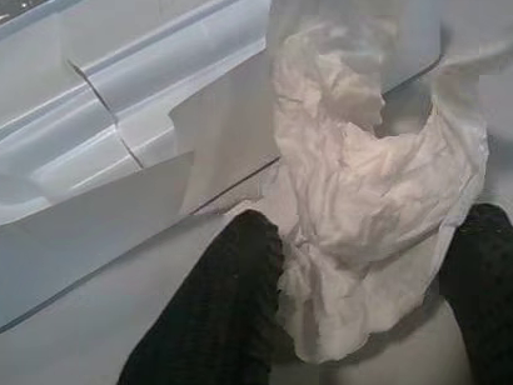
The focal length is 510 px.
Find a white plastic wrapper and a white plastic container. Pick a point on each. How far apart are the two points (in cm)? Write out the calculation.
White plastic wrapper: pixel (367, 208), depth: about 8.6 cm
White plastic container: pixel (59, 158), depth: about 13.1 cm
Gap across the image: about 7.7 cm
Depth gap = 13.1 - 8.6 = 4.5 cm
Distance = sqrt(gap across the image^2 + depth gap^2) = sqrt(7.7^2 + 4.5^2) = 8.9 cm
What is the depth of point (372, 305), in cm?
9.1
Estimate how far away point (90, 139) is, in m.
0.131
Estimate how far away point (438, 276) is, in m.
0.101
